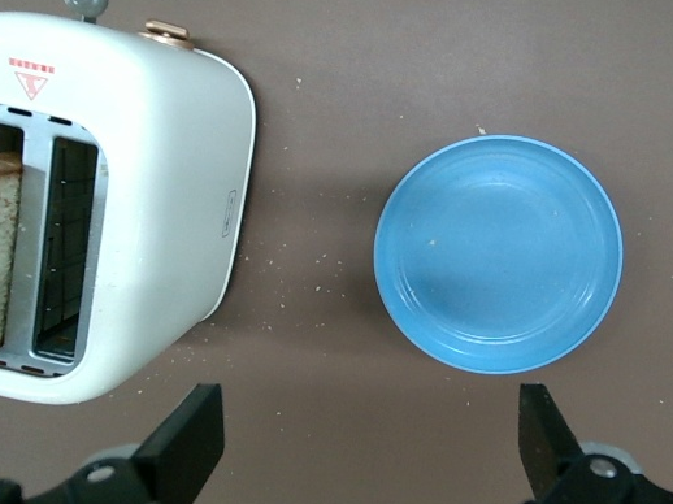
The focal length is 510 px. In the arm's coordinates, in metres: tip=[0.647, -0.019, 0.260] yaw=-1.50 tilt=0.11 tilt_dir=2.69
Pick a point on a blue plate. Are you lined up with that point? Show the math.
Blue plate: at (499, 240)
Going straight down, the gripper lands at: (409, 222)
Offset right in the image ≈ 0.074 m
Offset up in the image ≈ -0.017 m
Image right, in the arm's axes = (cos(yaw), sin(yaw)) = (cos(-1.50), sin(-1.50)) = (0.071, -0.997)
Image up, in the arm's axes = (-sin(yaw), cos(yaw)) = (0.997, 0.071)
Move = offset right · image right + offset up · image up = 0.074 · (0.071, -0.997) + (-0.017) · (0.997, 0.071) = (-0.012, -0.075) m
Target = tip + move = (0.647, -0.019) + (-0.012, -0.075) = (0.635, -0.094) m
Length of the move = √((-0.012)² + (-0.075)²) = 0.076 m
Lined up (within 0.02 m)? 0.076 ≥ 0.02, so no
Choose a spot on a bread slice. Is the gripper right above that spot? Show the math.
Bread slice: at (3, 166)
Going straight down, the gripper lands at: (409, 222)
Offset right in the image ≈ -0.208 m
Offset up in the image ≈ 0.066 m
Image right, in the arm's axes = (cos(yaw), sin(yaw)) = (cos(-1.50), sin(-1.50)) = (0.071, -0.997)
Image up, in the arm's axes = (-sin(yaw), cos(yaw)) = (0.997, 0.071)
Move = offset right · image right + offset up · image up = -0.208 · (0.071, -0.997) + 0.066 · (0.997, 0.071) = (0.051, 0.212) m
Target = tip + move = (0.647, -0.019) + (0.051, 0.212) = (0.698, 0.193) m
Length of the move = √(0.051² + 0.212²) = 0.218 m
Lined up (within 0.02 m)? 0.218 ≥ 0.02, so no
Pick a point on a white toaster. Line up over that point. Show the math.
White toaster: at (130, 126)
Going straight down, the gripper lands at: (409, 222)
Offset right in the image ≈ -0.140 m
Offset up in the image ≈ 0.085 m
Image right, in the arm's axes = (cos(yaw), sin(yaw)) = (cos(-1.50), sin(-1.50)) = (0.071, -0.997)
Image up, in the arm's axes = (-sin(yaw), cos(yaw)) = (0.997, 0.071)
Move = offset right · image right + offset up · image up = -0.140 · (0.071, -0.997) + 0.085 · (0.997, 0.071) = (0.075, 0.146) m
Target = tip + move = (0.647, -0.019) + (0.075, 0.146) = (0.722, 0.127) m
Length of the move = √(0.075² + 0.146²) = 0.164 m
Lined up before the move (within 0.02 m)? 0.164 ≥ 0.02, so no
